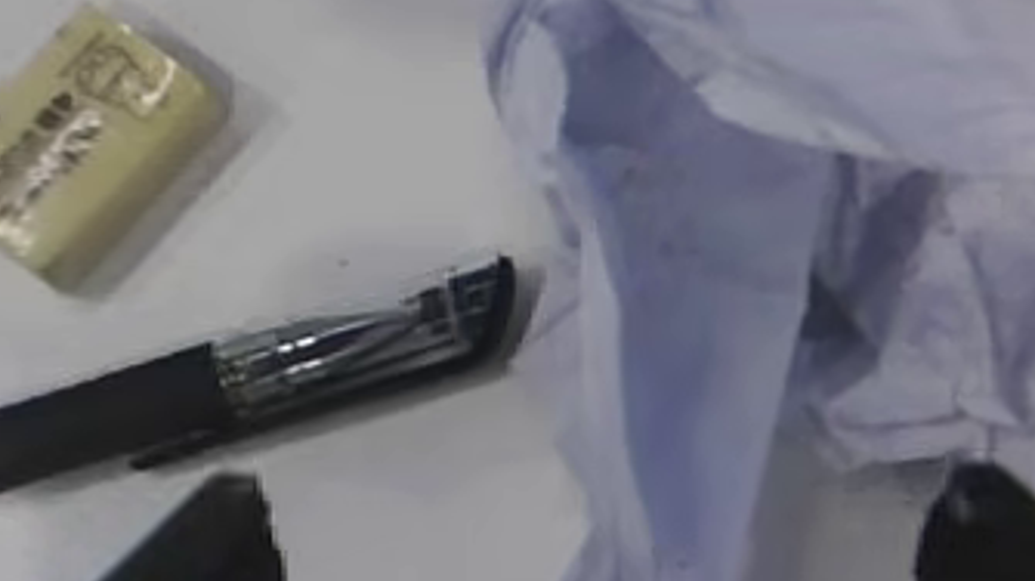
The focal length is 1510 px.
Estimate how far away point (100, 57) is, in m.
0.196
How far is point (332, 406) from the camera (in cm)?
19.0
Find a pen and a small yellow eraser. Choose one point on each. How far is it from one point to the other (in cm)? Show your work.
Pen: at (162, 409), depth ≈ 18.4 cm
Small yellow eraser: at (75, 146), depth ≈ 19.2 cm
Gap in the image plane ≈ 3.5 cm
Depth gap = 19.2 - 18.4 = 0.8 cm
Straight-line distance = sqrt(gap in the image plane^2 + depth gap^2) = sqrt(3.5^2 + 0.8^2) = 3.6 cm
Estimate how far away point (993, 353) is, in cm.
18.1
